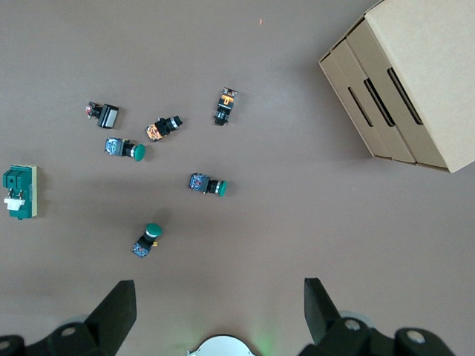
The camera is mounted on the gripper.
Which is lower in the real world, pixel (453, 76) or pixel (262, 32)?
Pixel (262, 32)

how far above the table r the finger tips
Roughly 19 in

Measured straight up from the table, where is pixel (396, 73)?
Roughly 10 in

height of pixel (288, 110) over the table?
Roughly 0 in

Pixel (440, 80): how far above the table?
Roughly 10 in

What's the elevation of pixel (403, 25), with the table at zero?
Roughly 10 in

